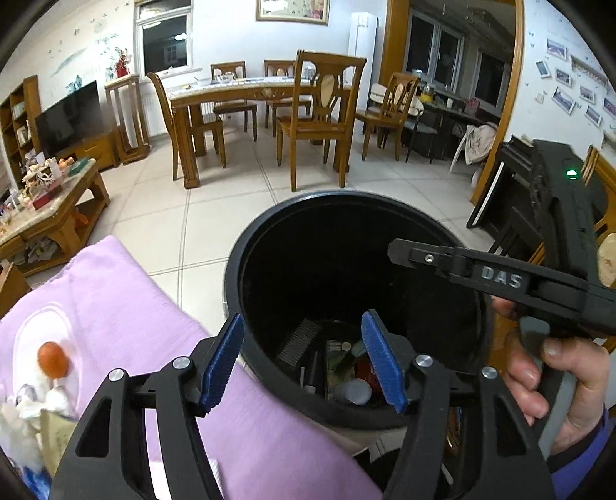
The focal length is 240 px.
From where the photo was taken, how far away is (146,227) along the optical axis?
1315mm

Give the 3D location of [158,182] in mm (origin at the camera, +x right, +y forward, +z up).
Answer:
(-1266, 1734, 661)

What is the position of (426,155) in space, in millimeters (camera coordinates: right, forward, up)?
(1524, 2470, 1279)

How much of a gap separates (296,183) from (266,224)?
1459 mm

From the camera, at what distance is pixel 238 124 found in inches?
109.48

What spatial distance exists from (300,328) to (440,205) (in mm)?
1833

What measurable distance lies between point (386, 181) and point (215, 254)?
1.520m

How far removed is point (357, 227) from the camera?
310mm

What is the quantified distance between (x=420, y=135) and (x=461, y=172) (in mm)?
734

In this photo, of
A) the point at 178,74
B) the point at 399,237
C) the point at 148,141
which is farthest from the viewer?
the point at 148,141

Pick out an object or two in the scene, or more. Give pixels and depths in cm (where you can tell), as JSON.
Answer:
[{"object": "lilac cloth", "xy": [127, 292], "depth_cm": 18.2}, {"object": "orange fruit", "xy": [52, 360]}, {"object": "black bin", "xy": [347, 246], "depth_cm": 32.5}, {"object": "grey cap", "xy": [352, 390], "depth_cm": 30.6}]

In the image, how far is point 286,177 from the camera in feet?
5.869

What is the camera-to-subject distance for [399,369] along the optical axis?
0.072 metres

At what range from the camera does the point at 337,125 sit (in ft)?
4.749

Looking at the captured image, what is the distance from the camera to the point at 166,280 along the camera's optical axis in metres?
1.047

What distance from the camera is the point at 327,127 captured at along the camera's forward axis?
1.430 metres

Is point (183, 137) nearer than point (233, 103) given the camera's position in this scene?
Yes

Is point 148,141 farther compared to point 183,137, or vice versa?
point 148,141
